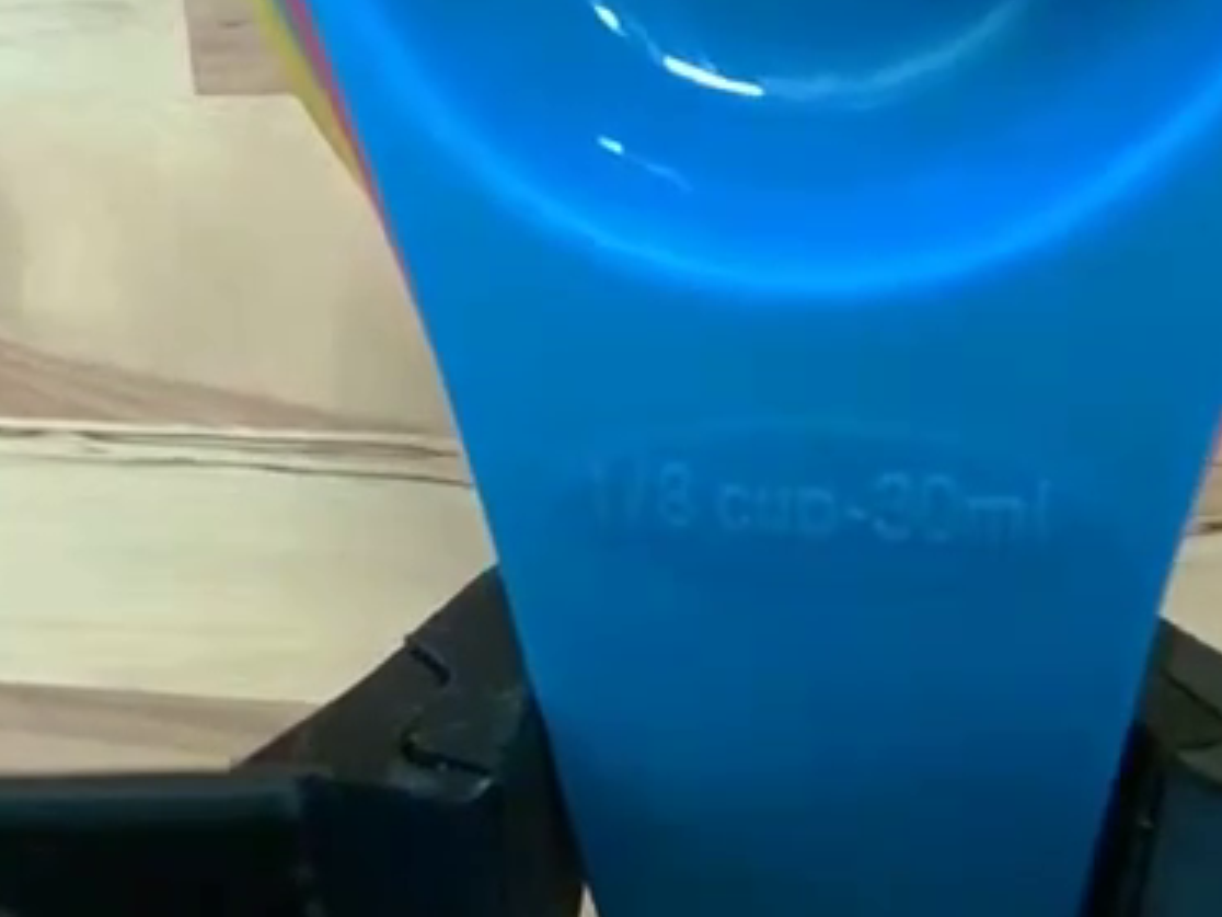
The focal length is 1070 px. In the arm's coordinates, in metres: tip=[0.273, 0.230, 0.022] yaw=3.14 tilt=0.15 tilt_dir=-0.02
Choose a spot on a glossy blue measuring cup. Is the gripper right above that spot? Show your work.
Glossy blue measuring cup: at (839, 353)
Spot straight below the gripper: (767, 549)
Offset right in the picture ≈ 0.005 m
Offset up in the picture ≈ 0.037 m
Picture right, in the arm's axes = (cos(yaw), sin(yaw)) = (cos(3.14), sin(3.14)) = (-1.000, 0.002)
Picture up, in the arm's axes = (-sin(yaw), cos(yaw)) = (-0.002, -1.000)
Move = offset right × picture right + offset up × picture up = 0.005 × (-1.000, 0.002) + 0.037 × (-0.002, -1.000) = (-0.005, -0.037) m
Target = tip + move = (0.273, 0.230) + (-0.005, -0.037) = (0.268, 0.193) m
Length of the move = √((-0.005)² + (-0.037)²) = 0.037 m
Lined up (within 0.02 m)? 0.037 ≥ 0.02, so no
